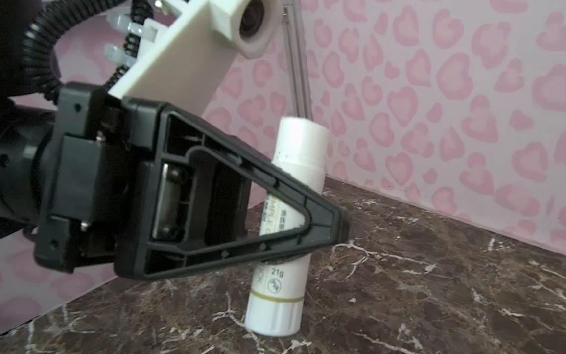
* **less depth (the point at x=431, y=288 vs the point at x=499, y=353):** the point at x=499, y=353
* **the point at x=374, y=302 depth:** 17.8 in
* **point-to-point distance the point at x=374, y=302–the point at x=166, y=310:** 12.5 in
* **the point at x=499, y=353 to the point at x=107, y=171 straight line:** 16.9 in
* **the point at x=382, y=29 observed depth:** 26.2 in
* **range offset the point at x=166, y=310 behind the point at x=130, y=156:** 15.1 in
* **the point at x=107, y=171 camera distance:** 5.2 in
